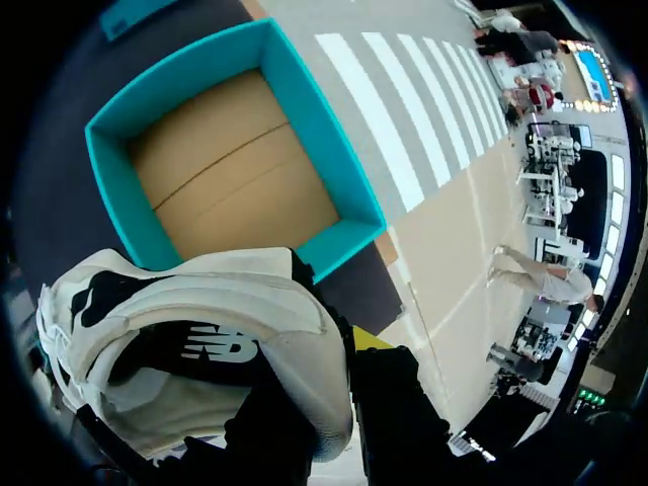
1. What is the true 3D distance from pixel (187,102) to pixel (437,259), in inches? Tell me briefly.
Going straight from pixel (187,102) to pixel (437,259) covers 75.5 in.
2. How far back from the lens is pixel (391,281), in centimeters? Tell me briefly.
Relative to the camera, pixel (391,281) sits at a depth of 51.3 cm.
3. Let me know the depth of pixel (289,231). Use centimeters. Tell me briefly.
In this image, the depth of pixel (289,231) is roughly 37.3 cm.
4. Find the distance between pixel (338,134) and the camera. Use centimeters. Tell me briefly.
The estimated depth of pixel (338,134) from the camera is 24.2 cm.
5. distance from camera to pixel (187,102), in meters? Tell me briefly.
In this image, the depth of pixel (187,102) is roughly 0.238 m.
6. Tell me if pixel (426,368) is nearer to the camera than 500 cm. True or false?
True
